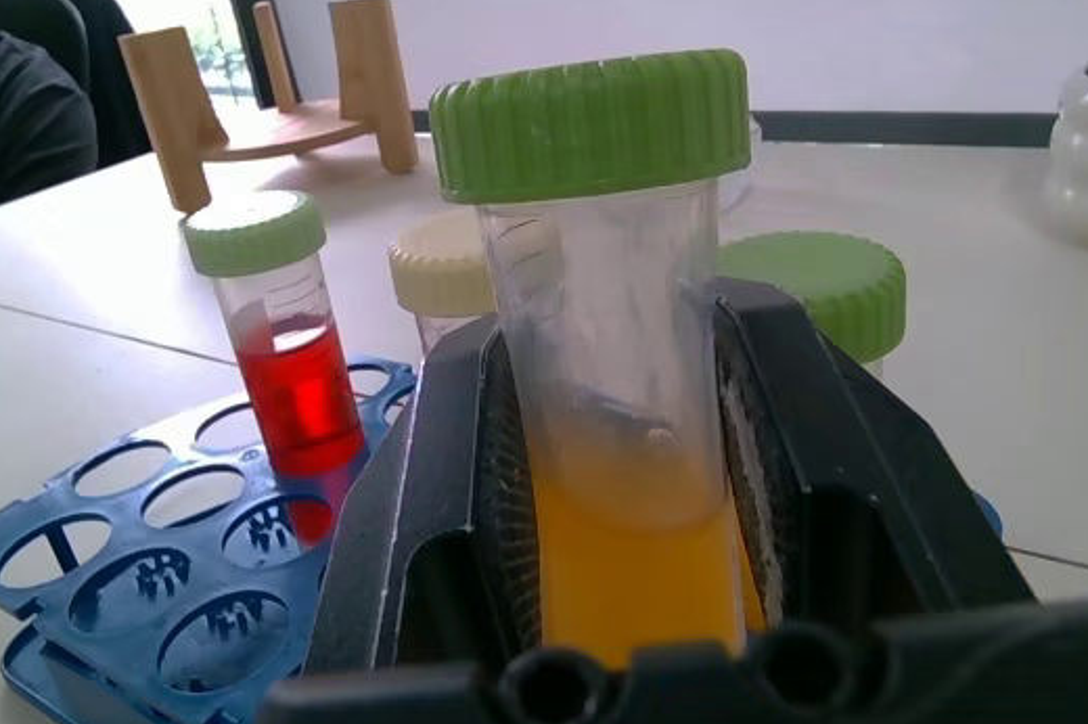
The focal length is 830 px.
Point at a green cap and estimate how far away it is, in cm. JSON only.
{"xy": [595, 128], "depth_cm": 7.5}
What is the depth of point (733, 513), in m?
0.098
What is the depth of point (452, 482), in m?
0.069
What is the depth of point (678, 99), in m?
0.076
